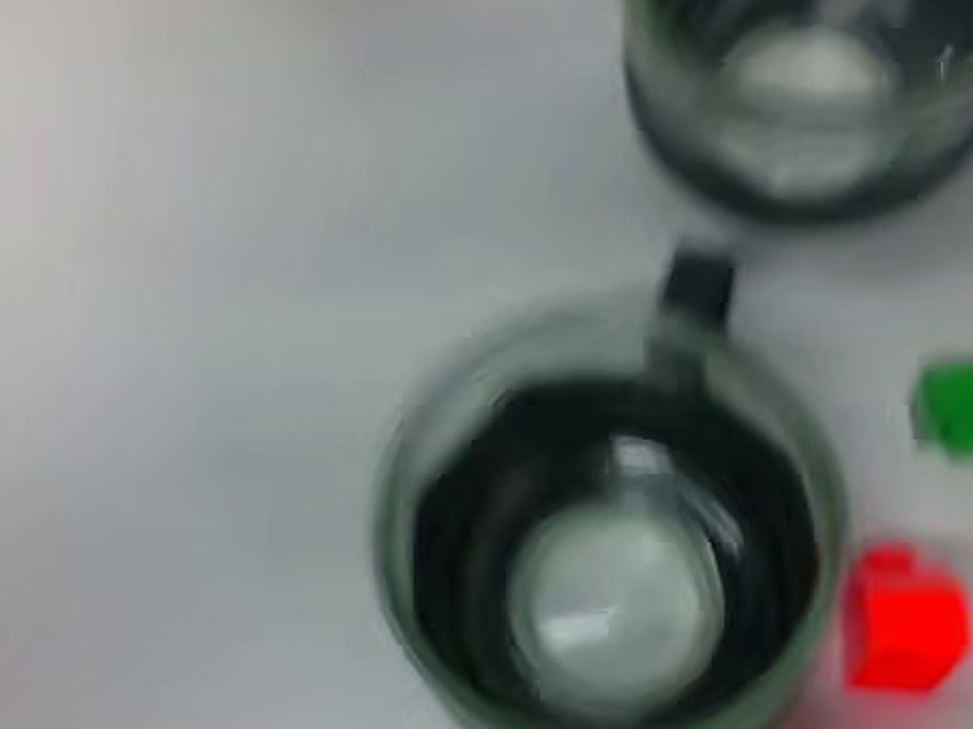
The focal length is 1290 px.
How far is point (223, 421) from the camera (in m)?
0.273
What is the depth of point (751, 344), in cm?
26.4
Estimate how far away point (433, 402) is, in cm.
22.3
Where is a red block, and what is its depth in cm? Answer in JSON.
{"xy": [907, 633], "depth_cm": 20.8}
